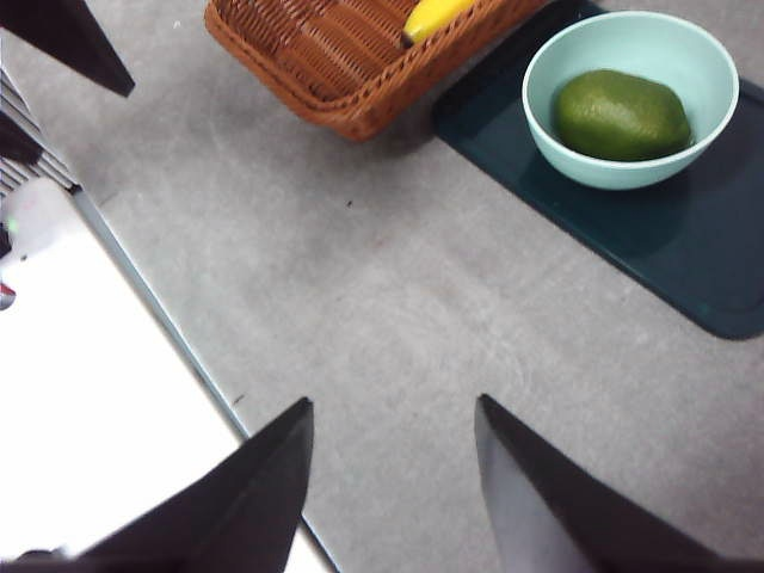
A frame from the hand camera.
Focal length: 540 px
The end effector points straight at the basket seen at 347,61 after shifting 36mm left and 83mm up.
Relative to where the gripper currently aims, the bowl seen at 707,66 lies 190mm right and 77mm up.
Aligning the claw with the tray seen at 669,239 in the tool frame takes 171mm right and 22mm down.
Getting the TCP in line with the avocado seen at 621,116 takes 137mm right and 49mm up.
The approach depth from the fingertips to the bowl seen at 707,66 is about 247mm.
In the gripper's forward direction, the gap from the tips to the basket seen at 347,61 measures 382mm.
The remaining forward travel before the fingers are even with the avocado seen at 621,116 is 234mm.
